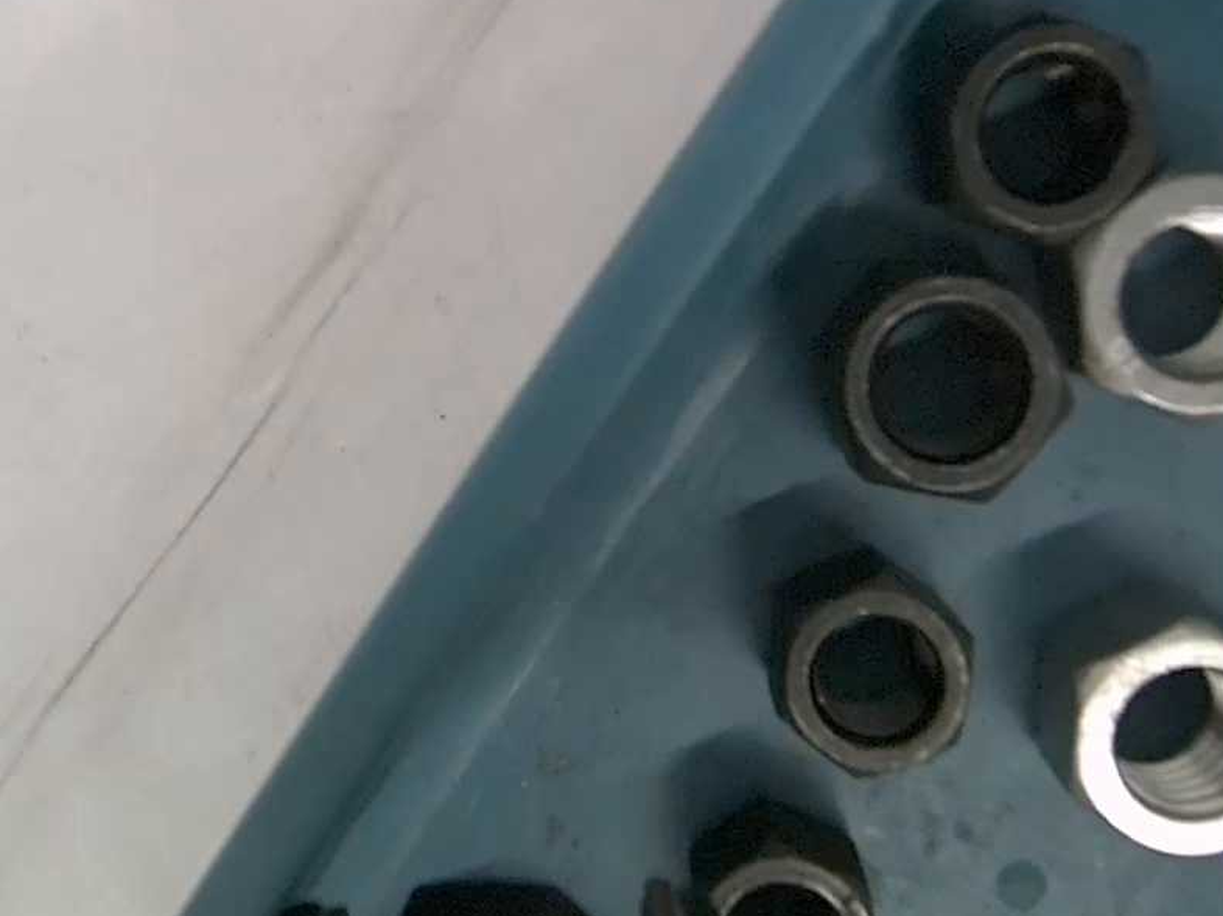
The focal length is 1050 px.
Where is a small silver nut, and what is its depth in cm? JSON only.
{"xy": [1215, 375], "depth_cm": 11.2}
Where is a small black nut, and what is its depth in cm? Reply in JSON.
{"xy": [780, 874], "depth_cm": 12.2}
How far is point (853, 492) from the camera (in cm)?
12.5
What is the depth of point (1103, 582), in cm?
12.3
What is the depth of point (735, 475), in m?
0.126
